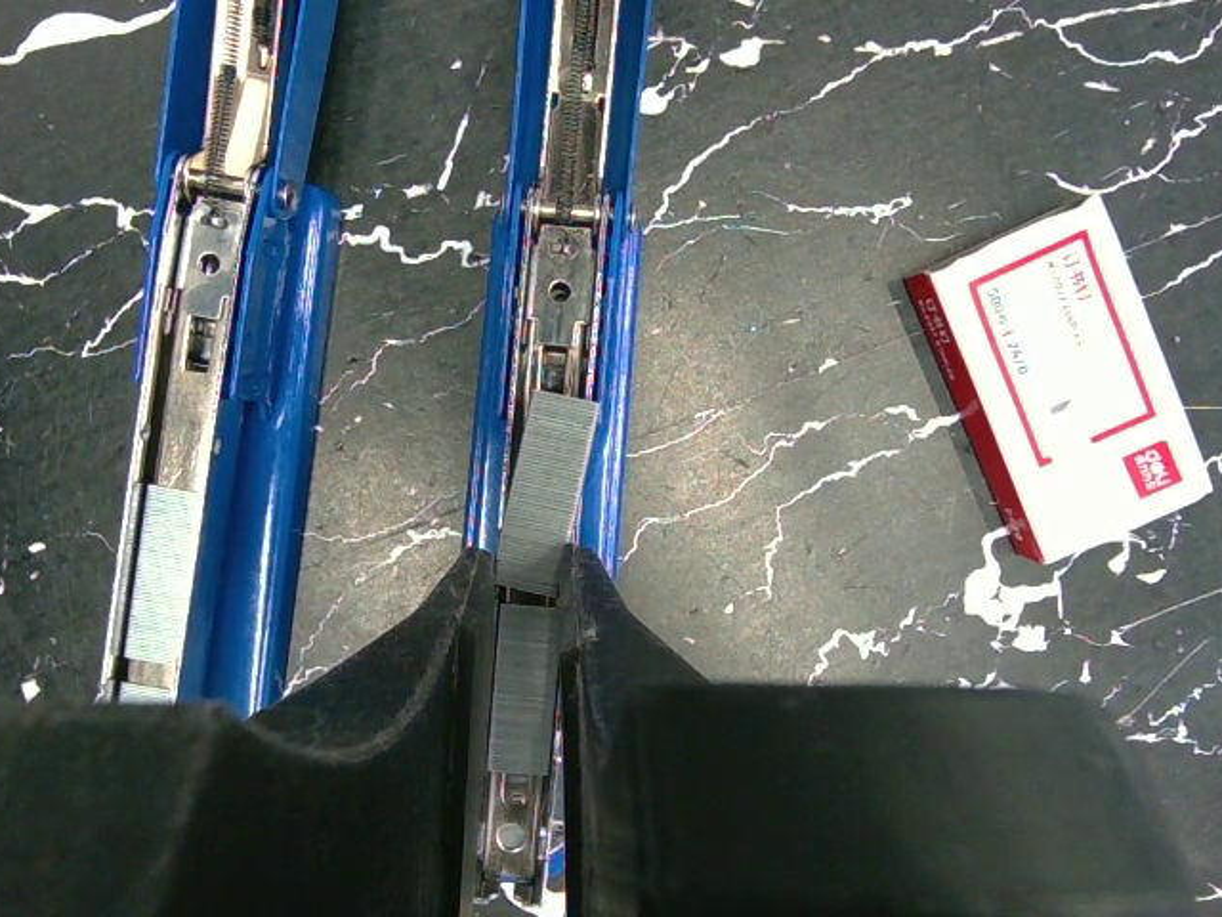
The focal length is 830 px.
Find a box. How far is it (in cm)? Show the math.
Pixel: (1032, 314)
Edge pixels: (1001, 236), (1124, 533)
Size in the image = √((1124 − 1001)² + (533 − 236)²) = 321 px
Real size ≈ 6.8 cm
Depth = focal length × real size / size in the image = 830 × 6.8 / 321 = 17.6 cm
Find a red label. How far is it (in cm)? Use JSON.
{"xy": [1150, 467], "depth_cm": 17.4}
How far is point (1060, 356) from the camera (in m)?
0.172
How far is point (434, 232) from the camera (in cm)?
18.2
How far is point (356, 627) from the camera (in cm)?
19.1
